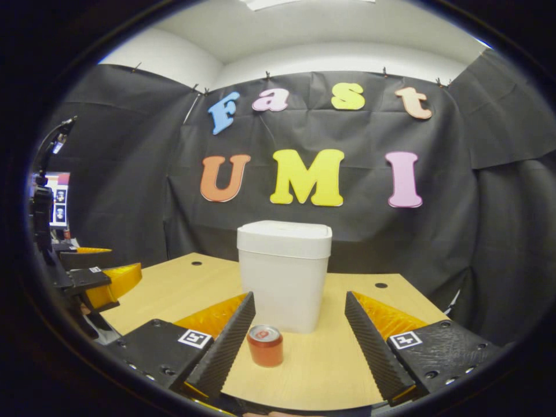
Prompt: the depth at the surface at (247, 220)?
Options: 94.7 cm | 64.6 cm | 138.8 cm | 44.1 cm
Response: 94.7 cm

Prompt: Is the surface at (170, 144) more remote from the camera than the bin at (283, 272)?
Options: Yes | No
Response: Yes

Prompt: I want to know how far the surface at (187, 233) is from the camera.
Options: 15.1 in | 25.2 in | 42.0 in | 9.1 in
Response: 42.0 in

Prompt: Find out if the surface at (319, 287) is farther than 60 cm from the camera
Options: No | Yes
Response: No

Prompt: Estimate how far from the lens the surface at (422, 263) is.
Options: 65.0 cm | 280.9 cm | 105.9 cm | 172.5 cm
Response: 65.0 cm

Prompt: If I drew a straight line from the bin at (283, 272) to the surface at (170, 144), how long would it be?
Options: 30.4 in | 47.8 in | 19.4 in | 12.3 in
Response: 47.8 in

